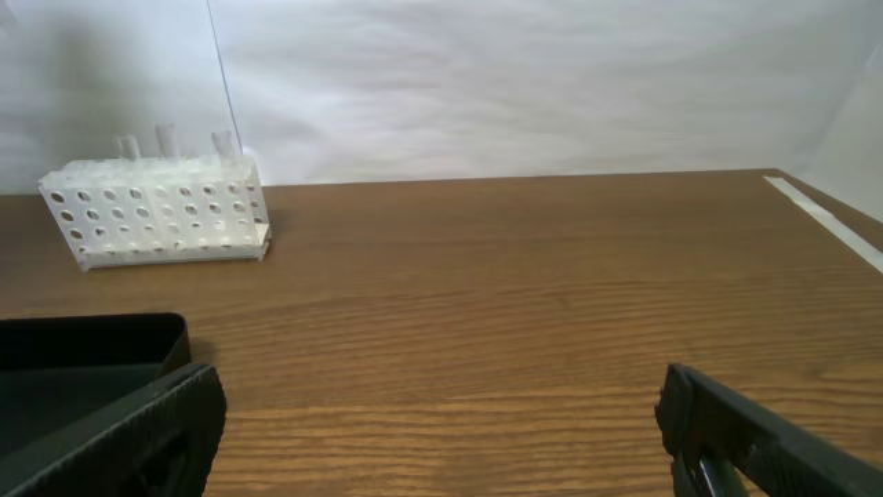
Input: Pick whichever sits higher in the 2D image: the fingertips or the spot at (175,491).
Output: the fingertips
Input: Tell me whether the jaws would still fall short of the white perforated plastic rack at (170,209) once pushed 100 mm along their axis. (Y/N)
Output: Y
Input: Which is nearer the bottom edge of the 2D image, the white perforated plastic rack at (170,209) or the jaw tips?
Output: the jaw tips
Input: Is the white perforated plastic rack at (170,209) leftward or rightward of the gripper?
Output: left
